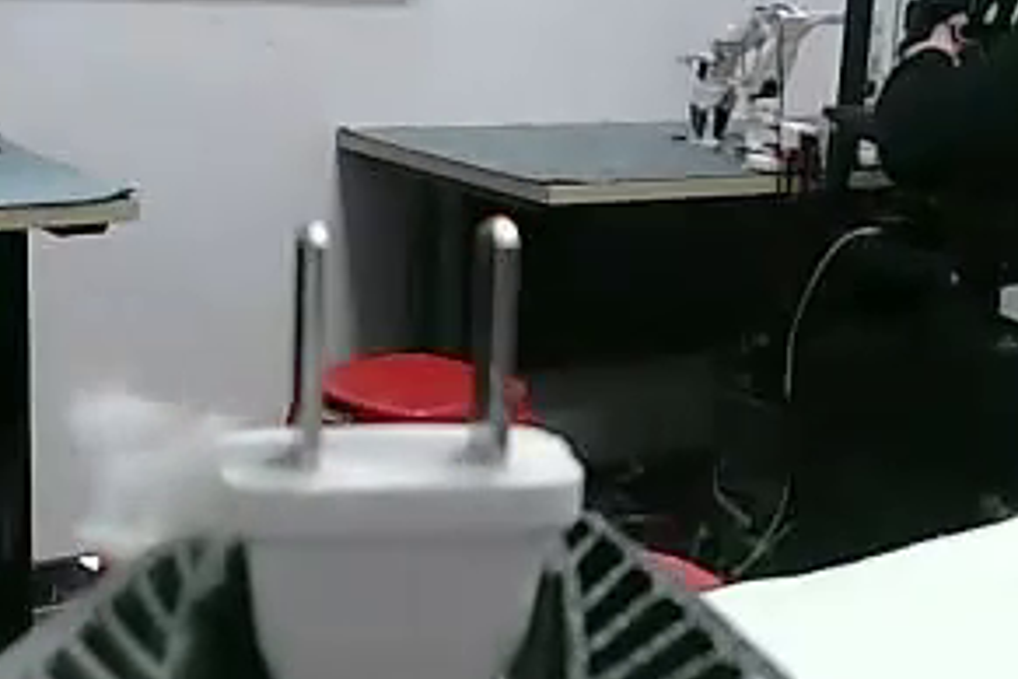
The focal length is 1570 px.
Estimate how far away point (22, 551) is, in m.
1.645
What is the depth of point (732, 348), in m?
2.075
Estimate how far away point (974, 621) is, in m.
0.641
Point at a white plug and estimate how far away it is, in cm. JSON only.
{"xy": [400, 547], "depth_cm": 10.7}
